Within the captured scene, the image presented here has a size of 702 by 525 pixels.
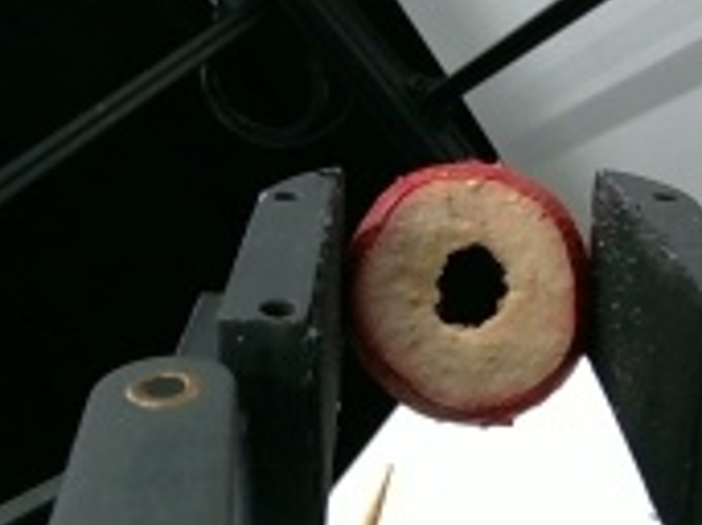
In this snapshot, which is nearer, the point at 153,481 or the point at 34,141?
the point at 153,481

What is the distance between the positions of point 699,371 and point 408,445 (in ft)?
1.748

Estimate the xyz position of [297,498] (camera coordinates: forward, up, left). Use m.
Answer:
(0.077, -0.020, 0.004)

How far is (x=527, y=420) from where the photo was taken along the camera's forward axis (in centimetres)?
49.1

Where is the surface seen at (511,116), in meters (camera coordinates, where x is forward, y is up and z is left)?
(2.084, 0.347, -0.382)

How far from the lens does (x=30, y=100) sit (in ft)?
4.890

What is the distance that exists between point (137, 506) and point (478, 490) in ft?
1.397

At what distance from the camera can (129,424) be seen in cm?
6.6

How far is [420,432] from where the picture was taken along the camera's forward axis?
1.959 feet

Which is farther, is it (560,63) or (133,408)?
(560,63)

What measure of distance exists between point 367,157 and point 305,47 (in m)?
0.260

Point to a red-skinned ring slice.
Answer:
[470,289]

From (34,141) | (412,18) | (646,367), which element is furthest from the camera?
(412,18)

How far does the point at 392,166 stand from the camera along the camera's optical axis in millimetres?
1876

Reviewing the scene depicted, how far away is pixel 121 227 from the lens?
1.549 meters

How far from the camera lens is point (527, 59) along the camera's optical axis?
1.965 metres

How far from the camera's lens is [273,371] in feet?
0.242

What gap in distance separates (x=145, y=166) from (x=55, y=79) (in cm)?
21.0
